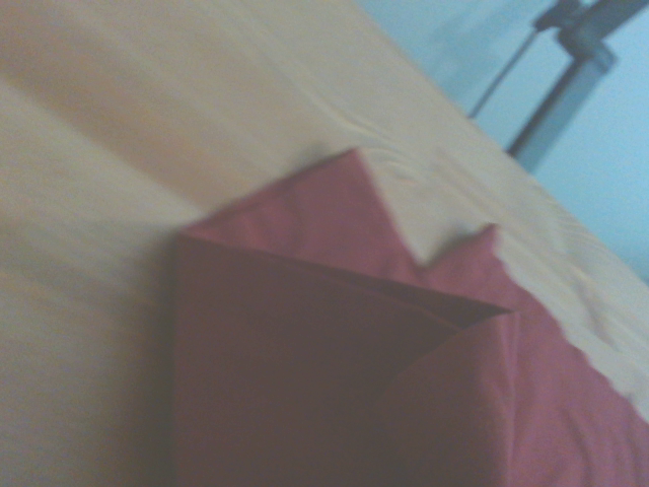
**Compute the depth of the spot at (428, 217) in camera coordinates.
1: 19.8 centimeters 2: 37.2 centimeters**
2

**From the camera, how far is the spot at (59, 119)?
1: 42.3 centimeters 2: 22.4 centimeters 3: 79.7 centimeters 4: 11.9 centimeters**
2

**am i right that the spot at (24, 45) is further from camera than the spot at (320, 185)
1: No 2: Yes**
1

